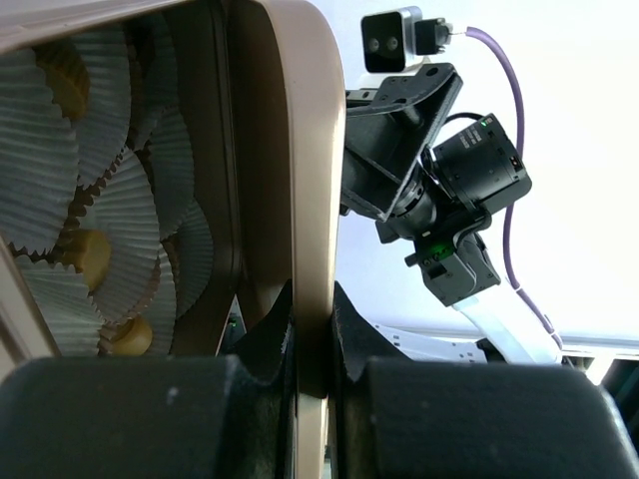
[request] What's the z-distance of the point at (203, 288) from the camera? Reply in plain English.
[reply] Maybe 27.8cm.
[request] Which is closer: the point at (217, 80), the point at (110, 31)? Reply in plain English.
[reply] The closer one is the point at (110, 31).
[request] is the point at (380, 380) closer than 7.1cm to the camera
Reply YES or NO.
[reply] YES.
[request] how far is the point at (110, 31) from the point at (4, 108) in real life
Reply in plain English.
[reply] Estimated: 6.2cm.
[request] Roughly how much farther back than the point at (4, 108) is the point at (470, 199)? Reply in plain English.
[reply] 19.5cm behind.
